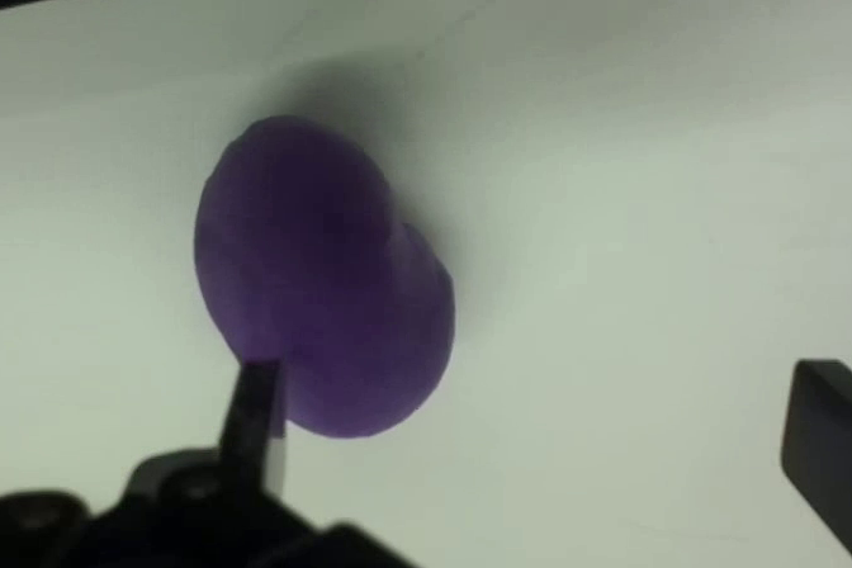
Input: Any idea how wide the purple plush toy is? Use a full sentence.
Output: The estimated width of the purple plush toy is 2.1 in.
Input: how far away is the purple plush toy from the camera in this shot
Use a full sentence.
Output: The purple plush toy appears at a camera distance of 8.8 in.
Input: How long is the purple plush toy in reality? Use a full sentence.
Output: The physical length of the purple plush toy comes to roughly 3.3 in.
